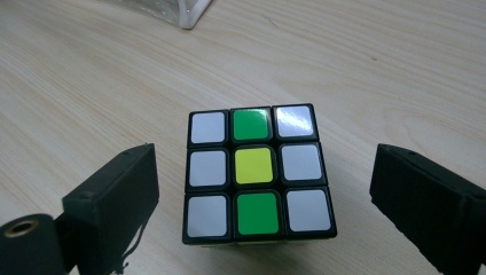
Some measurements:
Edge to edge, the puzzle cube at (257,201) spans 0.055 m.
